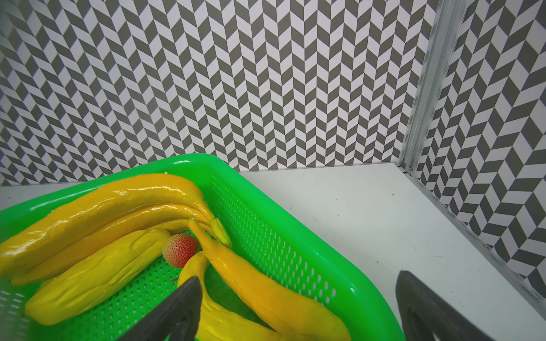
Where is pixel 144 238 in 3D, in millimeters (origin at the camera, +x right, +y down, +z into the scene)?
(-182, 69, 233)

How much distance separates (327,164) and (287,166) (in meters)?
0.101

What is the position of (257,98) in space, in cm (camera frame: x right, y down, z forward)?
(-7.4, -16.3, 40.6)

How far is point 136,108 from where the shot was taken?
41.2 cm

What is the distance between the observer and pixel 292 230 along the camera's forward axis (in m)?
0.173

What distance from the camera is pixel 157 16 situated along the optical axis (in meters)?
0.337

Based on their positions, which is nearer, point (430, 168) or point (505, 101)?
point (505, 101)

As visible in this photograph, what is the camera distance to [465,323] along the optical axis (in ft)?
0.197

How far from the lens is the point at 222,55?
36.7 cm

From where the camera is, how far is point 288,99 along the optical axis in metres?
0.409

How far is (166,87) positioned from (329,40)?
33.8cm

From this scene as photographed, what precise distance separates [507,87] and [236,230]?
1.335 ft

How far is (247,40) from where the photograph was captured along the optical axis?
0.357 meters

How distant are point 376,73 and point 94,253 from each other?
0.508 meters

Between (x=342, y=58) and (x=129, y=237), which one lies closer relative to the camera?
(x=129, y=237)

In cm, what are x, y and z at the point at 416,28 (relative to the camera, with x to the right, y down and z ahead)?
(22.7, -26.3, 35.1)

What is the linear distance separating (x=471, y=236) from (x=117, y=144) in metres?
0.751

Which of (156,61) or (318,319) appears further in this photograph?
(156,61)

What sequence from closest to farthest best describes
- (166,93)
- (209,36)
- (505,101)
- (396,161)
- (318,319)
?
(318,319) → (505,101) → (209,36) → (166,93) → (396,161)

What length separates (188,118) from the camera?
0.424 m

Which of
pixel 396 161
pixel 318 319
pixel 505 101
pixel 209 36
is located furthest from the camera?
pixel 396 161

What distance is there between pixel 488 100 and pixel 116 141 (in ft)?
2.378

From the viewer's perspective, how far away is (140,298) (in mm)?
218
